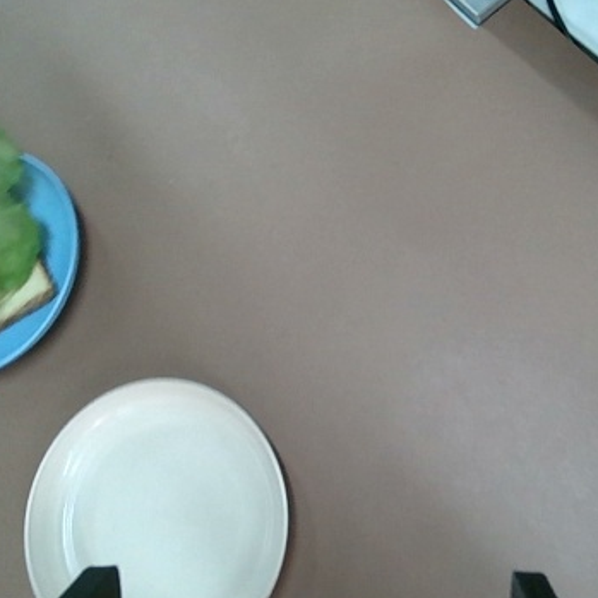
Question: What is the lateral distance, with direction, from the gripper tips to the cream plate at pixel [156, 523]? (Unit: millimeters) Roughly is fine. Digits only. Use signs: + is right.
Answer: -138

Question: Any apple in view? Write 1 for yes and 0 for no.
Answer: 0

